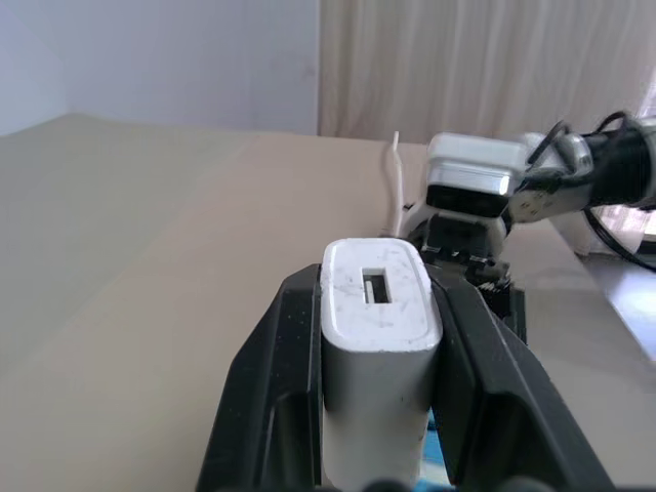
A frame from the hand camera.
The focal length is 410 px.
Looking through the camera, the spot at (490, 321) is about 70 mm away.
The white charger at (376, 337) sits 70 mm from the camera.
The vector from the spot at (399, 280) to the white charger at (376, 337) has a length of 17 mm.
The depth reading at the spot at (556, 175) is 269 mm.
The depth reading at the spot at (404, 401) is 75 mm.
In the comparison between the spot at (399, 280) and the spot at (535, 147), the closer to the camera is the spot at (399, 280).
